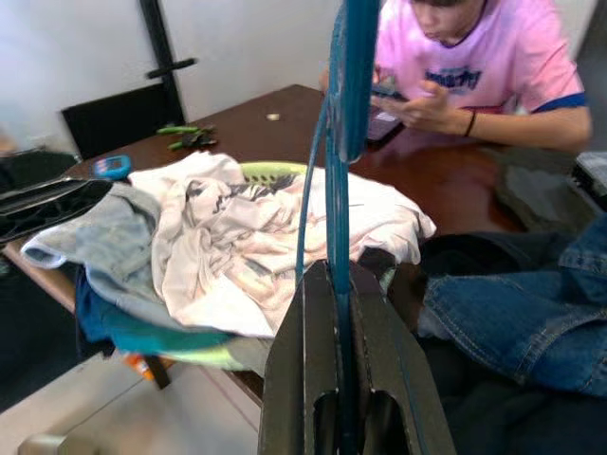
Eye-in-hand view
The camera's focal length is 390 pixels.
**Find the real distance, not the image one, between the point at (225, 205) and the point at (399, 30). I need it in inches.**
28 inches.

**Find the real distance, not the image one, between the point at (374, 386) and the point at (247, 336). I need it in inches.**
9 inches.

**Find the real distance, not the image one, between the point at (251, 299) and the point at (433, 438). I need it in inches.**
10 inches.

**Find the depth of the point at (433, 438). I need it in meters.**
0.06 meters.

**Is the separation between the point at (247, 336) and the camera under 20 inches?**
Yes.

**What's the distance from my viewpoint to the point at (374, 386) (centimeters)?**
6 centimeters.

